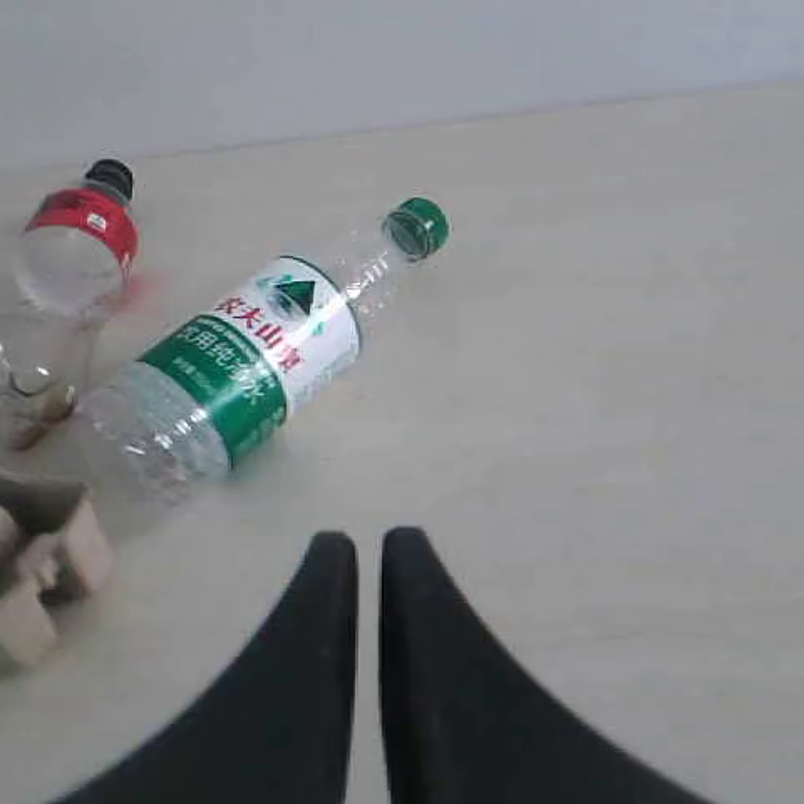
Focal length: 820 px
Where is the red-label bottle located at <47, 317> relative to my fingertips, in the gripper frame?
The fingertips will meet the red-label bottle located at <47, 317> after a gripper-frame move of 17.3 cm to the left, 6.1 cm down and 33.7 cm forward.
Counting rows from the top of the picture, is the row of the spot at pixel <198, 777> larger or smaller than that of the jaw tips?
The row number is larger for the spot at pixel <198, 777>.
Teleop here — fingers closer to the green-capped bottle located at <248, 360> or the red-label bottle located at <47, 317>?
Among the green-capped bottle located at <248, 360> and the red-label bottle located at <47, 317>, the end effector's fingertips are closer to the green-capped bottle.
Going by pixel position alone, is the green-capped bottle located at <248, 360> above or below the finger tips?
The green-capped bottle located at <248, 360> appears above the finger tips in the shot.
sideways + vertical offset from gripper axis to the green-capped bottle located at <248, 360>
To line the gripper up with the green-capped bottle located at <248, 360> in its own frame, it should move 5.0 cm to the left and 4.9 cm down.
